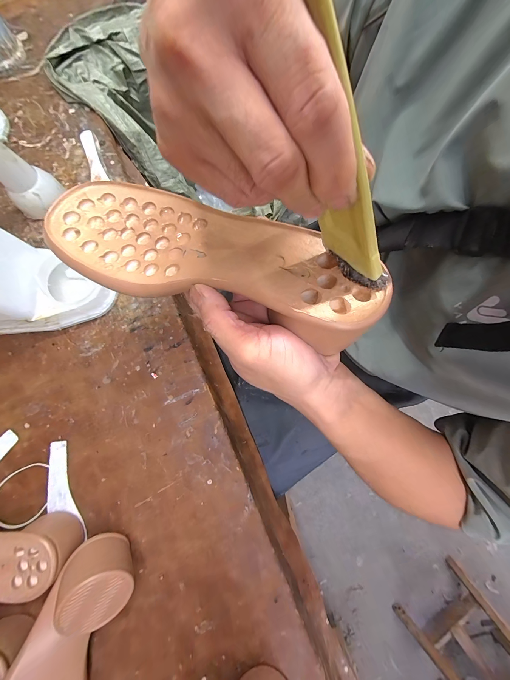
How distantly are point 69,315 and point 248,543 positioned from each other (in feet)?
1.245

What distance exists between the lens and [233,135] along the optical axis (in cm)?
8.5

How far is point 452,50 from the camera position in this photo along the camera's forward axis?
159mm

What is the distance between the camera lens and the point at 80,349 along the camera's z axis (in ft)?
1.161

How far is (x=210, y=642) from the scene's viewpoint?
0.297m

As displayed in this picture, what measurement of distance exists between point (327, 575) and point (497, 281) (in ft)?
3.962

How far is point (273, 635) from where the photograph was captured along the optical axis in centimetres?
29.7

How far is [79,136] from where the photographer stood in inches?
16.04

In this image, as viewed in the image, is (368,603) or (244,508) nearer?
(244,508)

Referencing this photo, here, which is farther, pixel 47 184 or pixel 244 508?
pixel 47 184

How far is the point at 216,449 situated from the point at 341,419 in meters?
0.213

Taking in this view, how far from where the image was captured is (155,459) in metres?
0.332

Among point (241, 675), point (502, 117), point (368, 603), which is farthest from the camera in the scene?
point (368, 603)

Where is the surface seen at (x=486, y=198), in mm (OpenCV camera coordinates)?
(151, -92, 163)

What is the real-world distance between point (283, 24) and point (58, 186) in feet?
1.508

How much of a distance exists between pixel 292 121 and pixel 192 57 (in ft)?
0.114

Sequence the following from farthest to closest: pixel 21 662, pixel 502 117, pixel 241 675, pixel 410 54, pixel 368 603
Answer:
pixel 368 603, pixel 241 675, pixel 21 662, pixel 410 54, pixel 502 117

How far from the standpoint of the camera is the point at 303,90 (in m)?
0.075

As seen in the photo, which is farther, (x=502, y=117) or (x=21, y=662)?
(x=21, y=662)

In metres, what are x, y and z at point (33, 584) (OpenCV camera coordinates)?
(-0.236, 0.260, 0.265)

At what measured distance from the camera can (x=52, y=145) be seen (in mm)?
410

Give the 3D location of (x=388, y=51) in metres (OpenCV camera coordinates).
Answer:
(0.094, -0.204, 0.176)

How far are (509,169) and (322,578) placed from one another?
1272 millimetres
